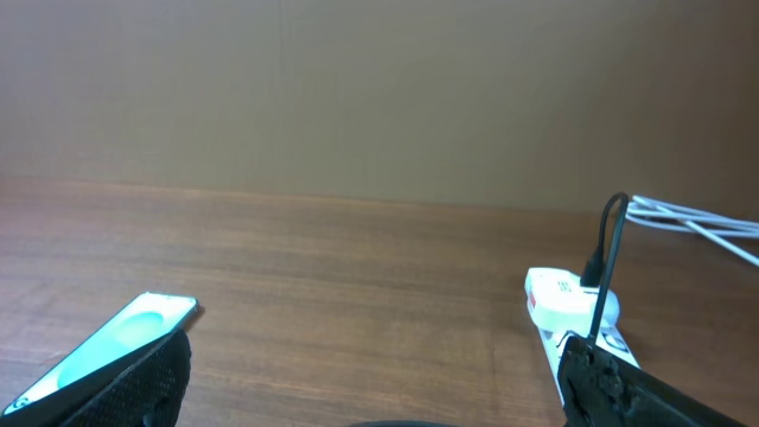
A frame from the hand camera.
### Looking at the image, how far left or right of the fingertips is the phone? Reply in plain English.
211 mm to the left to line up with the phone.

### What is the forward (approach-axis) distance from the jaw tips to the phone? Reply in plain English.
That'd be 220 mm.

